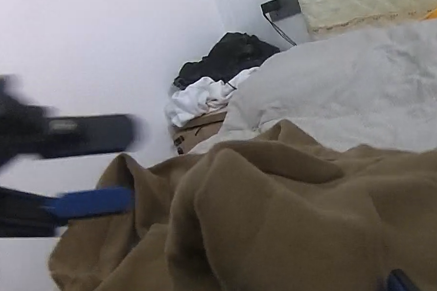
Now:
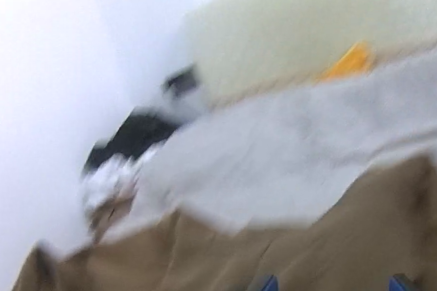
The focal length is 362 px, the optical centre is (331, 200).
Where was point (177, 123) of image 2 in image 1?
[273, 50]
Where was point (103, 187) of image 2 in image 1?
[190, 107]
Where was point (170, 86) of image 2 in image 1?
[267, 13]
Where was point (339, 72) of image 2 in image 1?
out of view
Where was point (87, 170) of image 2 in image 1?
[176, 87]
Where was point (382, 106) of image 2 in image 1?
out of view
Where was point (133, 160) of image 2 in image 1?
[223, 84]
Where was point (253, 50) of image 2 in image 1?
out of view
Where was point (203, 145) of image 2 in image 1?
[302, 71]
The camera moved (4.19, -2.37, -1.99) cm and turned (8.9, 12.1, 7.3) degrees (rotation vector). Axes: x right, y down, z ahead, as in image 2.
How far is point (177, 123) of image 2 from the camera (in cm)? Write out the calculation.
In image 1: (273, 50)
Lens distortion: too large to triangulate
Depth ~ 142.4 cm
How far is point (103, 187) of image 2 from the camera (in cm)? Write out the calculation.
In image 1: (190, 107)
Lens distortion: too large to triangulate
Depth ~ 110.7 cm
